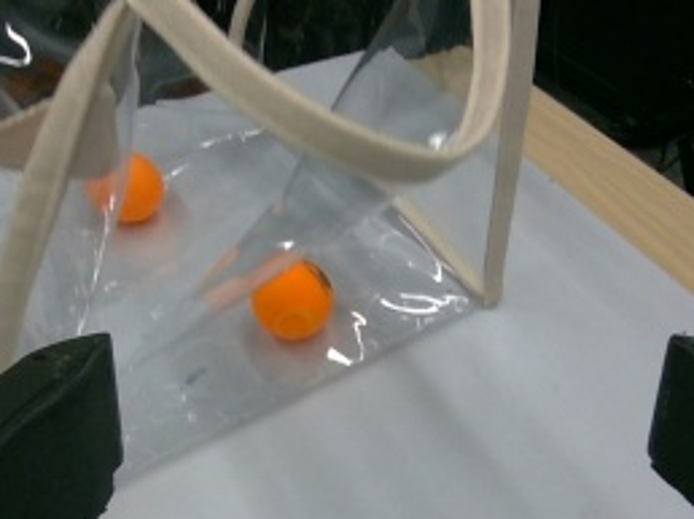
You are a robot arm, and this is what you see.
Width of the orange ball at (294,299) please.
3.7 cm, roughly.
